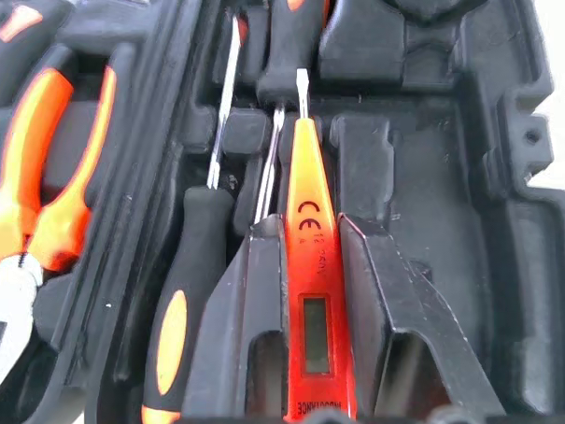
(1) The small all-orange screwdriver at [309, 264] is how far from the camera?
[A] 5cm
[B] 9cm
Solution: B
(2) What is the depth value of the surface at [82, 60]?
[A] 16cm
[B] 27cm
[C] 45cm
Solution: A
(3) Estimate how far from the lens the surface at [178, 34] is.
[A] 16cm
[B] 11cm
[C] 7cm
[D] 24cm
Solution: A
(4) Report the depth value at the surface at [357, 31].
[A] 33cm
[B] 7cm
[C] 70cm
[D] 15cm
Solution: D
